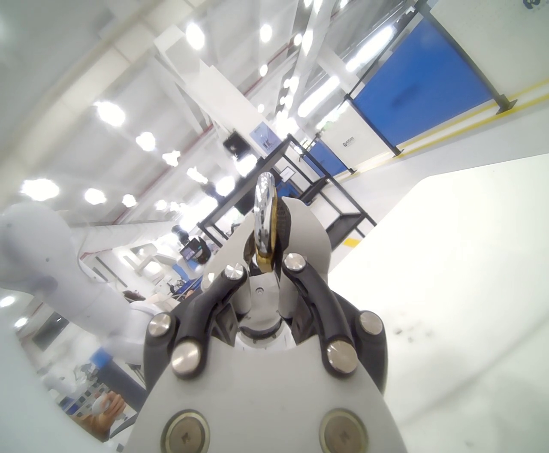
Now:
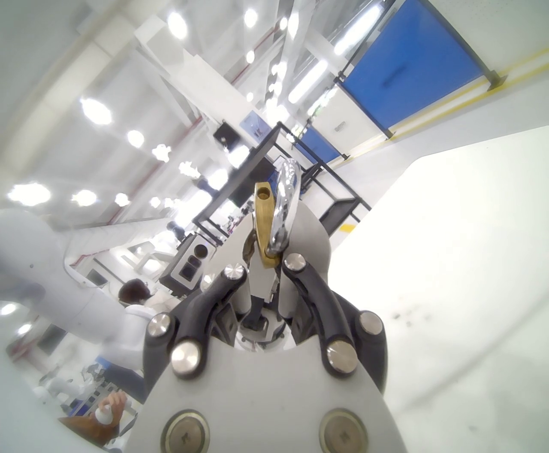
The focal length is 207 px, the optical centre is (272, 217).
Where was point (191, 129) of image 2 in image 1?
[202, 136]
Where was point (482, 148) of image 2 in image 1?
[488, 170]
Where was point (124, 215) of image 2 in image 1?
[129, 215]
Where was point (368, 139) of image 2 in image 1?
[375, 155]
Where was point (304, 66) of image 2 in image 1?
[315, 81]
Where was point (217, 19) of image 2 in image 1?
[234, 33]
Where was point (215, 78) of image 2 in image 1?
[228, 88]
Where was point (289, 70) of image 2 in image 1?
[301, 84]
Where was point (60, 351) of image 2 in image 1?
[54, 348]
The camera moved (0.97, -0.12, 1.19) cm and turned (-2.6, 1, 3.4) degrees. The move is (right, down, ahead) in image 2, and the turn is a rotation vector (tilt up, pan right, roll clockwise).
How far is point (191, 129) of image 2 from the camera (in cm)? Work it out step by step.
Match in image 1: (202, 136)
Lens distortion: small
With the camera's turn undone = (202, 136) rotated by (2.6, -1, -3.4) degrees = (191, 129)
Parallax in x = 191 - 191 = 0 px, too small to triangulate
Depth by eye ≈ 482.4 cm
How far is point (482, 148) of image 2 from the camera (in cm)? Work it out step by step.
Match in image 1: (488, 170)
Lens distortion: too large to triangulate
Depth by eye ≈ 40.2 cm
